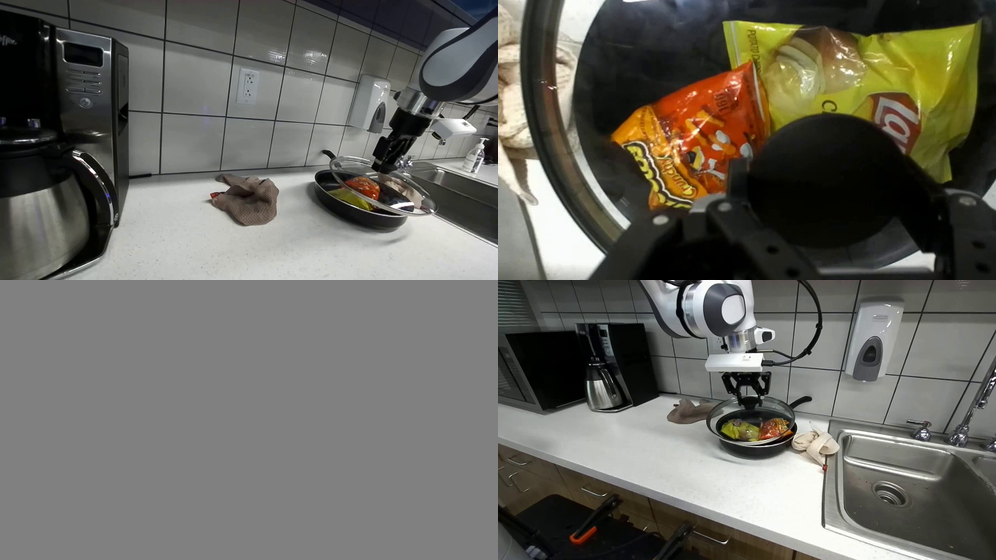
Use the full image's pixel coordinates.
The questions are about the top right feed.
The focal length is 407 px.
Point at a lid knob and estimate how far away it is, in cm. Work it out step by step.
Pixel: (825, 175)
Opposite edges: (787, 125), (869, 236)
Apparent size = sqrt((869 - 787)**2 + (236 - 125)**2) = 138 px
Physical size ~ 5.2 cm
Depth = focal length * physical size / apparent size = 407 * 5.2 / 138 = 15.3 cm
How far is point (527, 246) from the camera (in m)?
0.43
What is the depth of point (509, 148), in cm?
29.3
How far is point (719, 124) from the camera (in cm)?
26.9
